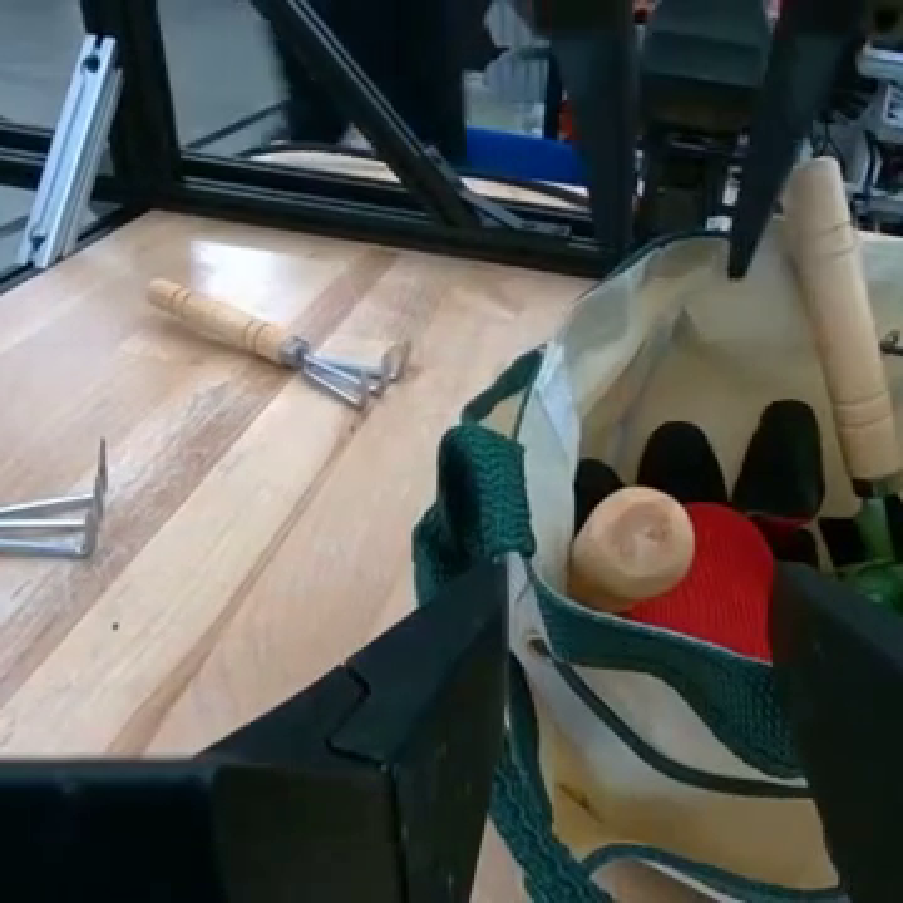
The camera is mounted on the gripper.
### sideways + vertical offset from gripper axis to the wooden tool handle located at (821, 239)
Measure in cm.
5.8 cm to the right and 3.4 cm up

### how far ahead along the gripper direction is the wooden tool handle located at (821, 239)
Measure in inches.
4.8 in

